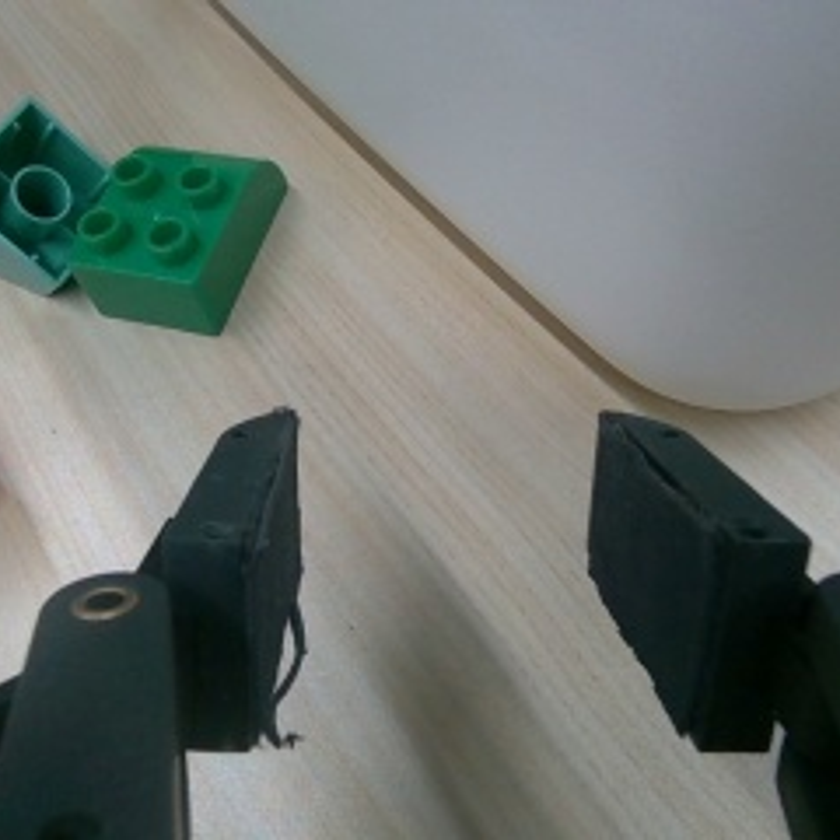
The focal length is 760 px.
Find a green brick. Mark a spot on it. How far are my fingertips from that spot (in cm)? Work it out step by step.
Where the fingertips would meet: pixel (439, 478), depth: about 11.2 cm
Green brick: pixel (173, 232), depth: about 16.1 cm
Ahead = object depth - fingertip depth = 16.1 - 11.2 = 4.9 cm
Right of the fingertips: about -5.3 cm
Down from the fingertips: about -4.9 cm
Straight-line distance = sqrt(ahead^2 + right^2 + down^2) = sqrt(4.9^2 + (-5.3)^2 + (-4.9)^2) = 8.7 cm
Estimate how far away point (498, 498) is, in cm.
14.6
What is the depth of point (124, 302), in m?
0.170
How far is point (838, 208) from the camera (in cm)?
9.5
